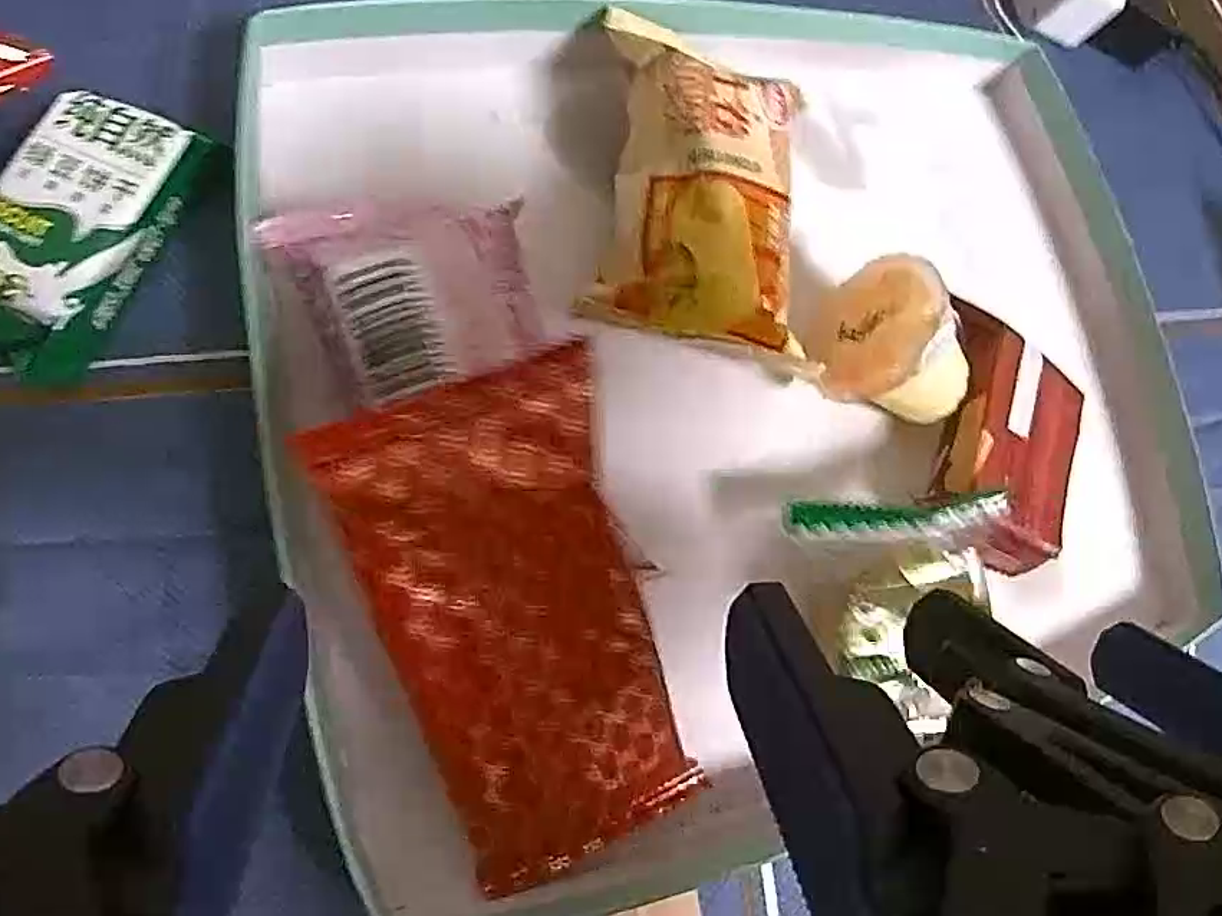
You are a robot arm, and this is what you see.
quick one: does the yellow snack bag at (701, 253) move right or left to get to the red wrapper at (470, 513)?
Left.
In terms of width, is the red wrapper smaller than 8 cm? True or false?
True.
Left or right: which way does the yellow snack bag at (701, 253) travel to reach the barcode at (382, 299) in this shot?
Left.
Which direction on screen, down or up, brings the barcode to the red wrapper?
Down.
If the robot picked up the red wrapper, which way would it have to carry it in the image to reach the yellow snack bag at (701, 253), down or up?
Up.
